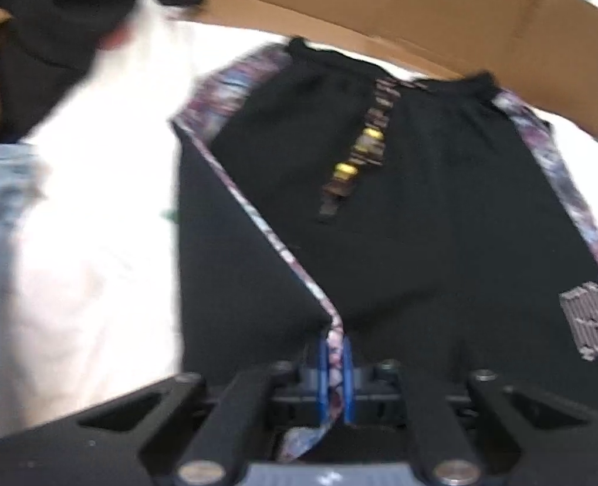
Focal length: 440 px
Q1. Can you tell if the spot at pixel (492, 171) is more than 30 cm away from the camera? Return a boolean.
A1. true

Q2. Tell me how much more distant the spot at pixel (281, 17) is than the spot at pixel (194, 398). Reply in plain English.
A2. 53.1 cm behind.

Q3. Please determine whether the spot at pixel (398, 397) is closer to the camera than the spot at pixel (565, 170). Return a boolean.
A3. true

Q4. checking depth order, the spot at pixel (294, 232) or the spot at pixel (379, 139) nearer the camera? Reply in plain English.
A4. Should be the spot at pixel (294, 232).

